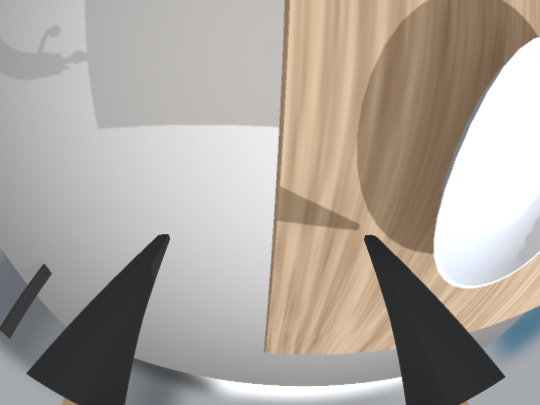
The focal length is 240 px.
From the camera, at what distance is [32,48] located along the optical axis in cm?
72.4

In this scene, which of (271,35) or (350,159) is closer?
(350,159)

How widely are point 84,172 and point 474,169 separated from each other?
66.47 inches

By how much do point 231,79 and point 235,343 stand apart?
247.9 cm

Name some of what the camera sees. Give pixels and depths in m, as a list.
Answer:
- bowl (509, 167): 0.097 m

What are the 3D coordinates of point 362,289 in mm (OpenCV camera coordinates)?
(70, 66, 166)

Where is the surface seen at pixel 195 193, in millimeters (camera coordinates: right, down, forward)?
(-392, -46, 1237)

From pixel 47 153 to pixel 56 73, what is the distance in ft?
1.901

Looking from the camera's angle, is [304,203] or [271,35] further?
[271,35]

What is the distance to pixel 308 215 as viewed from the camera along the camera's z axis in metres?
0.129

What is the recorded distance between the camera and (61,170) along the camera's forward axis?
3.946 feet

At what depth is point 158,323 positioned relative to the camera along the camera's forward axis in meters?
2.239

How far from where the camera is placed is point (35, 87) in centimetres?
87.0

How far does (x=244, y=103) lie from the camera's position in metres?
0.961

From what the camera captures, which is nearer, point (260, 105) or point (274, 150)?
point (260, 105)

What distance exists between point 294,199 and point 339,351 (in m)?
0.220

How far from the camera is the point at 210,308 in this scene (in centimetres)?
189.4

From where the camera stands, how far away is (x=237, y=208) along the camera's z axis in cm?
127.5
